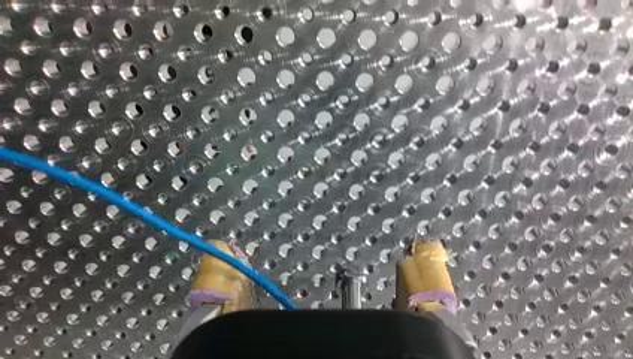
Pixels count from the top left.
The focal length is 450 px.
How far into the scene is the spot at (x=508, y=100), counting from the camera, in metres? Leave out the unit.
0.227

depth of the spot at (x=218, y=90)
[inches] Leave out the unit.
9.1

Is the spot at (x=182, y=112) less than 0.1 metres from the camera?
No.

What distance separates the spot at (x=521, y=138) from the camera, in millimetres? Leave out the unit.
234

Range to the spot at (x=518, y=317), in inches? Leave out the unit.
11.0

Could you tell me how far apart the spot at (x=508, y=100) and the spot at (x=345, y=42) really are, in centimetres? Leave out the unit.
8.7

